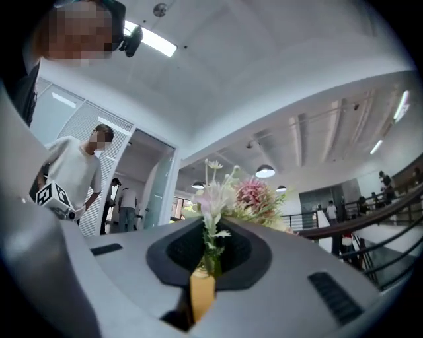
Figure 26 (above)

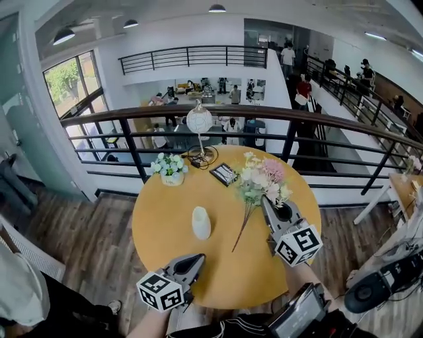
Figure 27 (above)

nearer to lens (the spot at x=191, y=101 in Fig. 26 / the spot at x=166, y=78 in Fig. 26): The spot at x=166, y=78 in Fig. 26.
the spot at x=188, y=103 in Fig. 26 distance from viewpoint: 6.9 feet.
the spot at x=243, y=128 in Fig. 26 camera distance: 3.5 feet.
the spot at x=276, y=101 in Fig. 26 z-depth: 2.8 feet.
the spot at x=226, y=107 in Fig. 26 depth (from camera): 5.0 feet.
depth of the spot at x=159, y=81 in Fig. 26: 5.1 feet.
